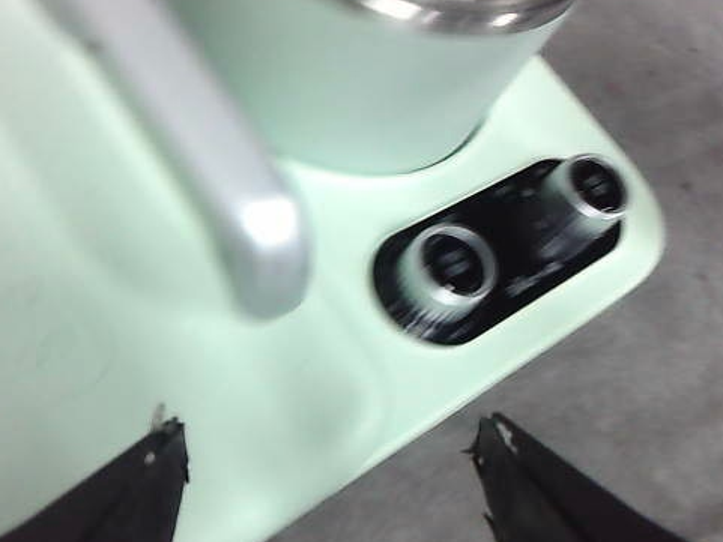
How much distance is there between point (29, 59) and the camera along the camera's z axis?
21.7 centimetres

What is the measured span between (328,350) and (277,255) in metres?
0.038

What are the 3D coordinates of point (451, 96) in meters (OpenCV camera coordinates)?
(0.032, -0.063, 0.247)

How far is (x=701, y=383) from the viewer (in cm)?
35.9

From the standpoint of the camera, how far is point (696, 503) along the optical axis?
1.071 ft

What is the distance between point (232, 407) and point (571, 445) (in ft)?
0.632

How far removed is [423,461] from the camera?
0.965 feet

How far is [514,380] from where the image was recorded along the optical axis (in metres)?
0.326

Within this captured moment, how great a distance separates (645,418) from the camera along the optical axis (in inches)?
13.34

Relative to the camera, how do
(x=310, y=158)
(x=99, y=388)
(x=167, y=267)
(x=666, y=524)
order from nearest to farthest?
(x=99, y=388) < (x=167, y=267) < (x=310, y=158) < (x=666, y=524)

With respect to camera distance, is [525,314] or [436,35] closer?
[436,35]

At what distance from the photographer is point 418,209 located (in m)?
0.281

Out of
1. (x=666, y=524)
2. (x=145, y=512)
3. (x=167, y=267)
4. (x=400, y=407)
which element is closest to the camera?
(x=145, y=512)

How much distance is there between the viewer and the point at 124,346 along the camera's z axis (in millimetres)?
186

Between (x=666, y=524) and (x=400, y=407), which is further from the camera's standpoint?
(x=666, y=524)

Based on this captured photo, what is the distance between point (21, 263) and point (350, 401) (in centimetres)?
10.1

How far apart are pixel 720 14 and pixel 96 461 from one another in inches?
21.04

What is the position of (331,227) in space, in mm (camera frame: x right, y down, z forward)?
(-12, -17, 263)

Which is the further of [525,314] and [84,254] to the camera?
[525,314]

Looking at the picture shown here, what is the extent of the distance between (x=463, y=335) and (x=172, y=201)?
0.118m

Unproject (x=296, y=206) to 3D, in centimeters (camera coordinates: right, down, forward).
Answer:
(-1.7, -1.7, 18.4)

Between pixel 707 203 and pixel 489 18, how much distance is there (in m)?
0.272

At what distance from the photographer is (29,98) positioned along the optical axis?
21.1 centimetres
